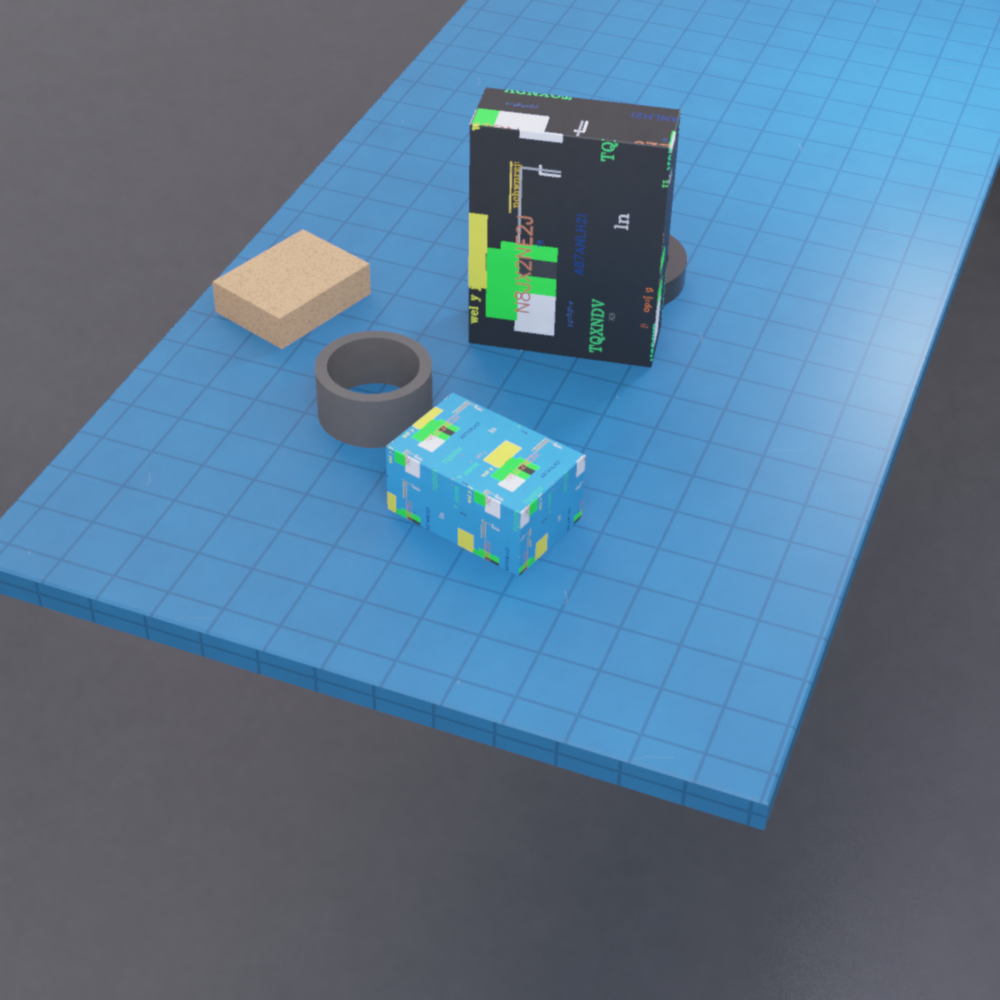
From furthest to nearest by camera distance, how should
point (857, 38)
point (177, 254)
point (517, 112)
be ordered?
point (177, 254) → point (857, 38) → point (517, 112)

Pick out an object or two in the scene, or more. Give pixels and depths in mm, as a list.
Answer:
- box (569, 224): 1475 mm

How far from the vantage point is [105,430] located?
147.8cm

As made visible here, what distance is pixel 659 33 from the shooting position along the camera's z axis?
6.615 ft

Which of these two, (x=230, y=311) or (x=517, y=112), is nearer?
(x=517, y=112)

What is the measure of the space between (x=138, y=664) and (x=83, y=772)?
0.18m

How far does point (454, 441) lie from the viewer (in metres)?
1.37

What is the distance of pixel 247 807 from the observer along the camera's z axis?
2161 mm

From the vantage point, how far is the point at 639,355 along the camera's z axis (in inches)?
60.89

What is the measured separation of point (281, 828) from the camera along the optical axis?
2.14 meters

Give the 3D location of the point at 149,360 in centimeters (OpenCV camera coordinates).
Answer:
(-30.1, -12.0, 155.0)

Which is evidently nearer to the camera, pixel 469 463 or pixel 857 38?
pixel 469 463

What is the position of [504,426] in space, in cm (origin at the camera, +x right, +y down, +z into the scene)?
(0.3, -5.6, 138.8)

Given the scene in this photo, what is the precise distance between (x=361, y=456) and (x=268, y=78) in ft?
7.26

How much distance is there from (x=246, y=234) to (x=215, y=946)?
144.2 centimetres

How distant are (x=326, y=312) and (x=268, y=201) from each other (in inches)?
64.54

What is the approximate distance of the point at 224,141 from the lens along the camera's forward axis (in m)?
3.32

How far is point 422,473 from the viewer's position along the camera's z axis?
4.459 ft
